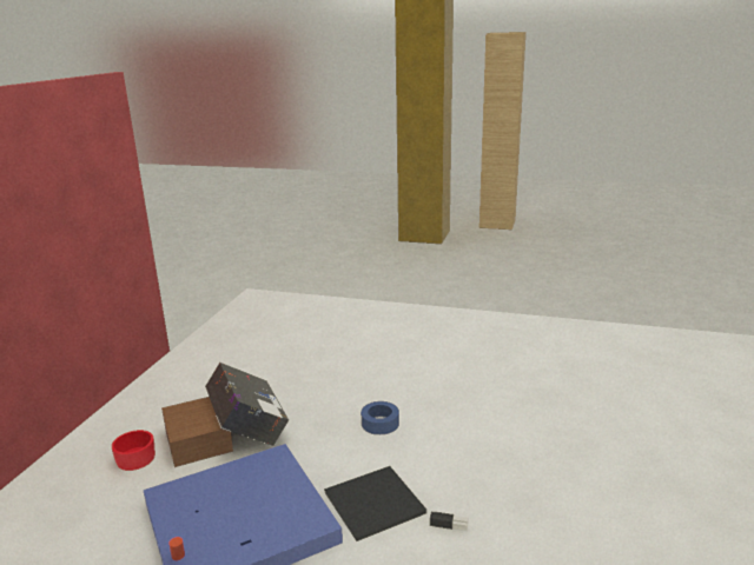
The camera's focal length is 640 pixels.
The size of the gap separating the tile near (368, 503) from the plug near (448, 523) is 0.9 centimeters.
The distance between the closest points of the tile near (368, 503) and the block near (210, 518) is 1.3 centimeters.
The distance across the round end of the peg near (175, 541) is 1.3 centimeters.
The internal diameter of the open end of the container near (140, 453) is 4.3 centimeters.
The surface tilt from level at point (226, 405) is 54°.
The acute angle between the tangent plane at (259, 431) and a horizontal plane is 90°.
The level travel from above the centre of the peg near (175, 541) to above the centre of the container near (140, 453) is 20.6 centimeters.
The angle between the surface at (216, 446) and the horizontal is 90°.
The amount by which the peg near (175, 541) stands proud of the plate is 1.7 centimeters.
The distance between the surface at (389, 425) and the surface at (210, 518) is 25.3 centimeters.
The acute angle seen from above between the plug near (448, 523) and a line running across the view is 14°.
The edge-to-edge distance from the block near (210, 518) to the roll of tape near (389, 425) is 10.7 centimeters.
